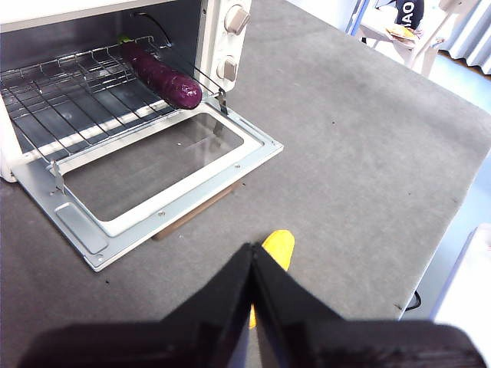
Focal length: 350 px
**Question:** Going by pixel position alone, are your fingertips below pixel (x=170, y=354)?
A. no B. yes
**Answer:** A

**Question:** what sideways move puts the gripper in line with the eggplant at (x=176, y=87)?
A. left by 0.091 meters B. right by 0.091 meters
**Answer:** A

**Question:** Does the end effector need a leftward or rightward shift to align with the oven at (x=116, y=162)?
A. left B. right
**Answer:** A

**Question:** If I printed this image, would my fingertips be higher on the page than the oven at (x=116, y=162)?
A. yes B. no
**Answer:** B

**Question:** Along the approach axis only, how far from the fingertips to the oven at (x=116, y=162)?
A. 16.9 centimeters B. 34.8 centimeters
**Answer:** B

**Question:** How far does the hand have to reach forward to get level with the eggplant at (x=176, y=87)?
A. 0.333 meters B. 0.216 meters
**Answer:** A

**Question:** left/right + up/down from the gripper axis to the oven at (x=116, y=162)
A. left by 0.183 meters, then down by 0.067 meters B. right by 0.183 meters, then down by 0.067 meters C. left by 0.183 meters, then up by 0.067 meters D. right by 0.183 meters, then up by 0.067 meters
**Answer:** A

